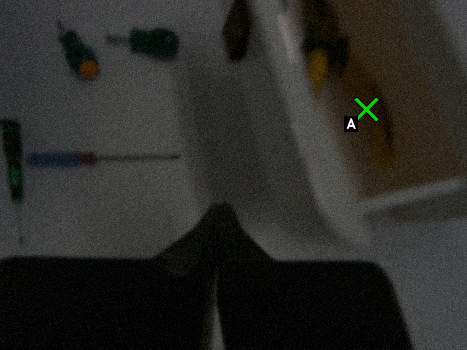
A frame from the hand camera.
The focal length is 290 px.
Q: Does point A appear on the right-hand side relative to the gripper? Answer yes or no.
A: yes
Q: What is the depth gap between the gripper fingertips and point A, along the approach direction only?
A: 3.1 inches
